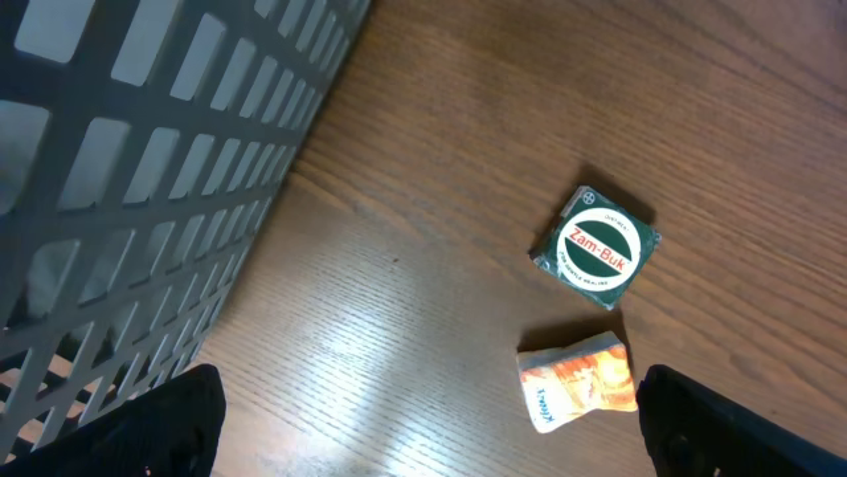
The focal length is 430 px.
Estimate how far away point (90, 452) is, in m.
0.064
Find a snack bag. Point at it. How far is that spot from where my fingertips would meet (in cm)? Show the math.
Where the fingertips would meet: pixel (422, 391), depth ≈ 9.5 cm
Snack bag: pixel (575, 376), depth ≈ 28.8 cm
Ahead = object depth - fingertip depth = 28.8 - 9.5 = 19.3 cm
Right of the fingertips ≈ 10.1 cm
Down from the fingertips ≈ 5.9 cm
Distance = sqrt(ahead^2 + right^2 + down^2) = sqrt(19.3^2 + 10.1^2 + 5.9^2) = 22.6 cm
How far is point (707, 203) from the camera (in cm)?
30.3
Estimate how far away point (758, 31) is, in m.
0.289
